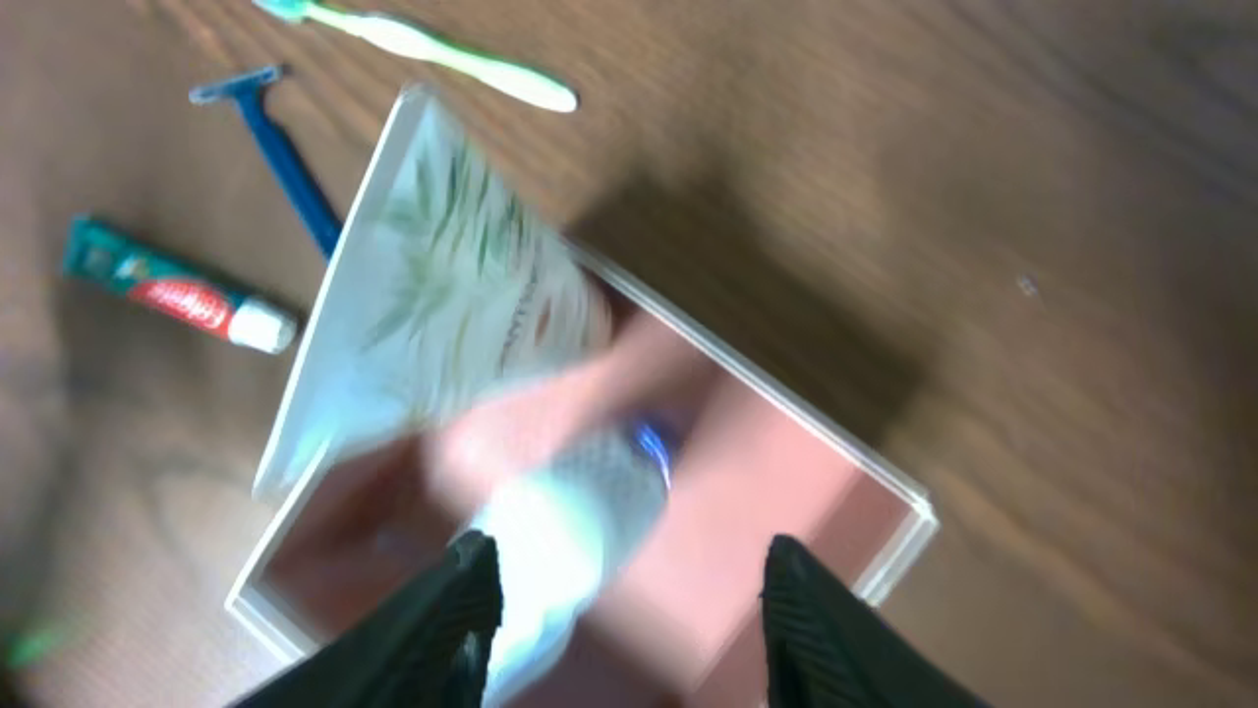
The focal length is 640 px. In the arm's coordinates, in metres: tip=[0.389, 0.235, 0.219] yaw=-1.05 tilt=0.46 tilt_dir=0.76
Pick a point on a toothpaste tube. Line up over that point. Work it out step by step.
Toothpaste tube: pixel (111, 262)
Going straight down, the gripper lands at: (677, 432)
Error right in the picture ~ -0.306 m
Error up in the picture ~ 0.087 m
Picture right, in the arm's axes = (cos(yaw), sin(yaw)) = (cos(-1.05), sin(-1.05)) = (0.498, -0.867)
Picture up, in the arm's axes = (-sin(yaw), cos(yaw)) = (0.867, 0.498)
Move = error right * picture right + error up * picture up = -0.306 * (0.498, -0.867) + 0.087 * (0.867, 0.498) = (-0.077, 0.309) m
Goal = tip + move = (0.389, 0.235) + (-0.077, 0.309) = (0.312, 0.544) m
Distance to move = sqrt((-0.077)**2 + 0.309**2) = 0.318 m
Already lined up (within 0.02 m)? 0.318 >= 0.02, so no
